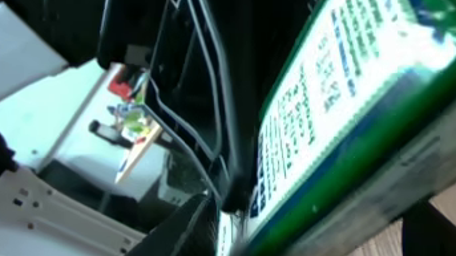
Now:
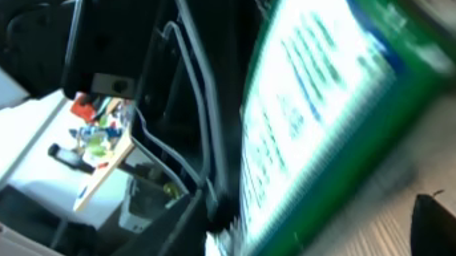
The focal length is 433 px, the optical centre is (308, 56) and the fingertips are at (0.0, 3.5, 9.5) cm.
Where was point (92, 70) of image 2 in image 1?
[125, 41]
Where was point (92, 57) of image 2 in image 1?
[125, 27]
